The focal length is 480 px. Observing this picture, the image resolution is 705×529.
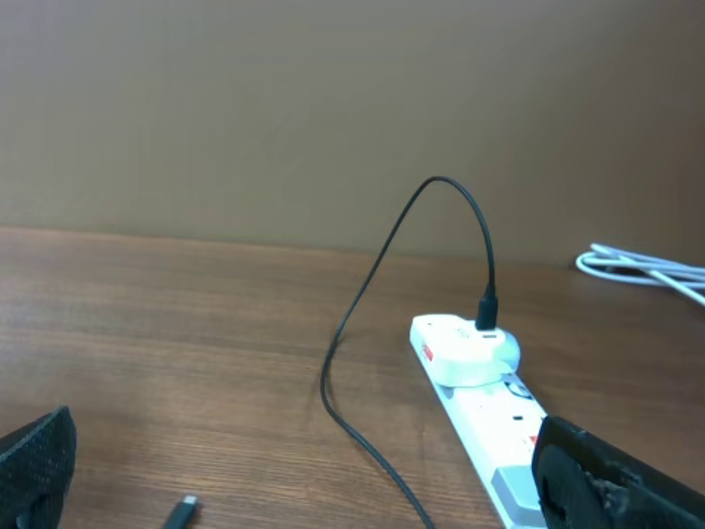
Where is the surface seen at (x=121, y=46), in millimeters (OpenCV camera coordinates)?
(-274, -259, 536)

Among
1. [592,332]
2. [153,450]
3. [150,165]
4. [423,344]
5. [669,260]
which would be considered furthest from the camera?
[669,260]

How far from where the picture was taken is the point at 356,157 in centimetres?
60.1

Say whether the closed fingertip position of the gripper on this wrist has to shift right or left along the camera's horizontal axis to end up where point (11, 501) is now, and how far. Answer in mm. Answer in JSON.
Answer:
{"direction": "left", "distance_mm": 45}

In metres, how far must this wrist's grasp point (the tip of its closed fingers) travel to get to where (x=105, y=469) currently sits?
0.270

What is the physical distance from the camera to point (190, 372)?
38.9 centimetres

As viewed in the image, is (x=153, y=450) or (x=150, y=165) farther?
(x=150, y=165)

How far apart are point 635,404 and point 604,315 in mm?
155

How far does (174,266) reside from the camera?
558 mm

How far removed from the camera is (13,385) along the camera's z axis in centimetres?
35.0

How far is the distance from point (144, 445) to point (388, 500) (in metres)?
0.168

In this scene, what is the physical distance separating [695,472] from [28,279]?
0.633 meters

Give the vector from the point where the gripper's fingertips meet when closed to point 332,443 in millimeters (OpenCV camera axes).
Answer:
(-5, 93, 246)

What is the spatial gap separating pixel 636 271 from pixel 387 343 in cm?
38.4

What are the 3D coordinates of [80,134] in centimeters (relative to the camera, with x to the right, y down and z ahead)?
(-35.1, -16.8, 57.9)

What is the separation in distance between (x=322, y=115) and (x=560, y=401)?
39.7cm

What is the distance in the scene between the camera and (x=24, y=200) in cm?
61.5

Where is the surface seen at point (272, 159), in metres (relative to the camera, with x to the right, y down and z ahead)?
(-0.103, -0.134, 0.599)

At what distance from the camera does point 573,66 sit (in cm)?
56.0

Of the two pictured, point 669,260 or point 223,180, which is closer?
point 223,180

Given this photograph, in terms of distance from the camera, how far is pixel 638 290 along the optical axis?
619 mm

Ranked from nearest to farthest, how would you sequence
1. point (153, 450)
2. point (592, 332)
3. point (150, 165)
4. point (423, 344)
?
1. point (153, 450)
2. point (423, 344)
3. point (592, 332)
4. point (150, 165)

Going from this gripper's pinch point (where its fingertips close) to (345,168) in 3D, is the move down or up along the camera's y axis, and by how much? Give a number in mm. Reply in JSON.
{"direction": "up", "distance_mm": 156}

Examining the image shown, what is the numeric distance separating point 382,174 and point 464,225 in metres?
0.131

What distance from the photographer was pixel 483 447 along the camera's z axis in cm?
32.8

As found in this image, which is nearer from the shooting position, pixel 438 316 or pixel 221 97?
pixel 438 316

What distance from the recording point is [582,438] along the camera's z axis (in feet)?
0.281
